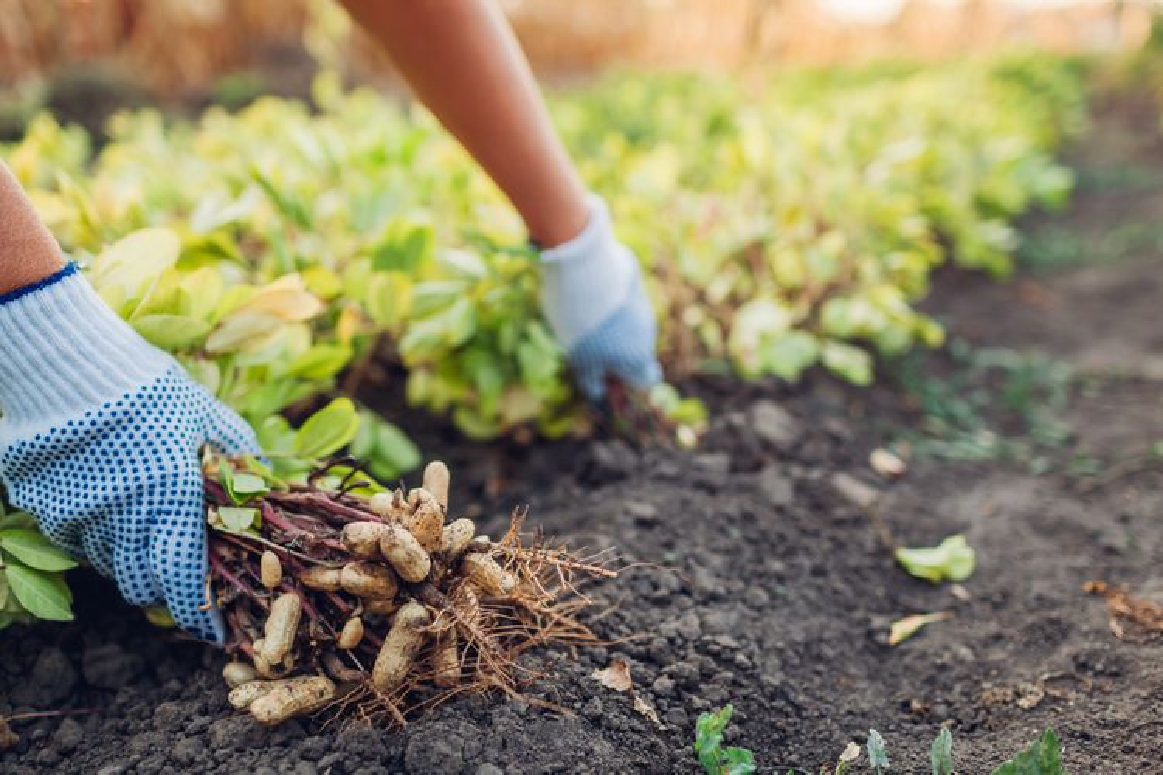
How long is the peanut pod at pixel 400,647 in reality?
Answer:
Roughly 43 mm at its longest.
What width must the gripper clear to close on the peanut pod at pixel 400,647?
Answer:
Around 16 mm, I'd say.
Wider than 10 mm? I mean the green leaf at pixel 134,265.
Answer:
yes
Could you check which is nearer to the camera, the green leaf at pixel 134,265 or the blue gardening glove at pixel 600,307?
Answer:
It looks like the green leaf is nearer.
